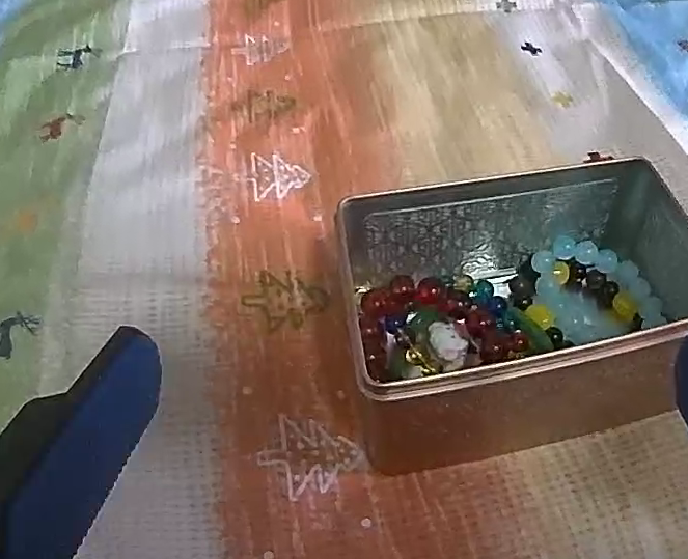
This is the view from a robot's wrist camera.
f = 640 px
Judging by eye, the spot at pixel (193, 345) is 29 cm from the camera.
The vector from the spot at pixel (544, 471) to the spot at pixel (544, 296) has a length of 9 cm.
The spot at pixel (544, 471) sits 24 cm from the camera.
The camera sees the spot at pixel (544, 296) at a depth of 29 cm.
From the lens, the spot at pixel (294, 244) is about 33 cm away.
The distance from the camera to the spot at pixel (355, 492) is 24 cm.
Taking depth into account, the spot at pixel (465, 414) and the spot at pixel (617, 524) are 8 cm apart.
